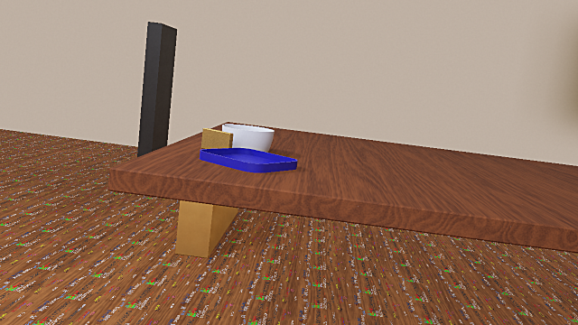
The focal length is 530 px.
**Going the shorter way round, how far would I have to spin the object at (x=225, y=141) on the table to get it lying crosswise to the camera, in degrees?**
approx. 35°

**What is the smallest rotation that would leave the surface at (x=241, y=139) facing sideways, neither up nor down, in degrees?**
approx. 9°

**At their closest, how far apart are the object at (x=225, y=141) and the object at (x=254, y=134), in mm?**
approx. 28mm

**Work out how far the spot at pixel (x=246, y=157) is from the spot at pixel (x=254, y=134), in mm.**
approx. 75mm

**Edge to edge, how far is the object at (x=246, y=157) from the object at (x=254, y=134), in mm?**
approx. 32mm

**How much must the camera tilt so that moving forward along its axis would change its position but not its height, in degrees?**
approx. 9°

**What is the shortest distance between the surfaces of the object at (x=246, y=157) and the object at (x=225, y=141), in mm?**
approx. 9mm

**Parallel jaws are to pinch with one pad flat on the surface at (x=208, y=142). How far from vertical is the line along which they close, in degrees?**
approx. 90°

